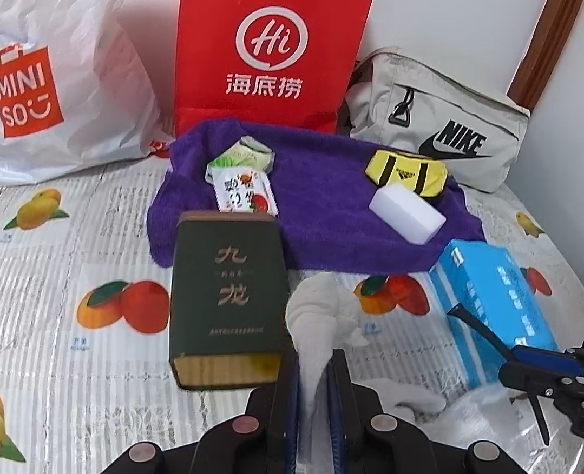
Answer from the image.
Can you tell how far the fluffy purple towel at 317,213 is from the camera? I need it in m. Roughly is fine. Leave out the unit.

0.36

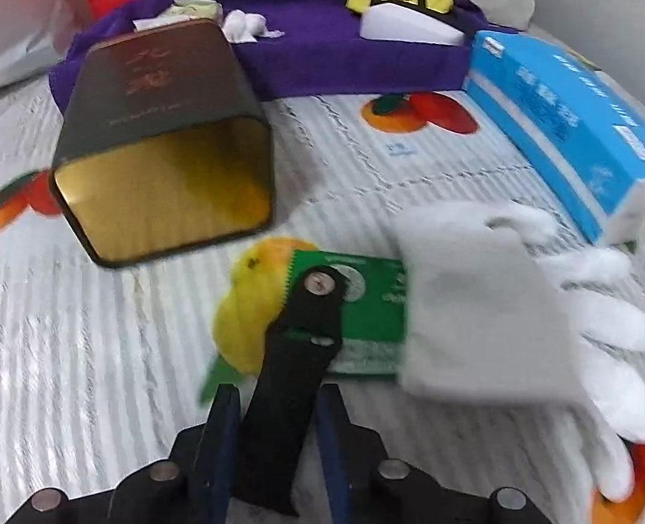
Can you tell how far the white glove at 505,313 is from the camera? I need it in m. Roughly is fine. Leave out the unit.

0.13

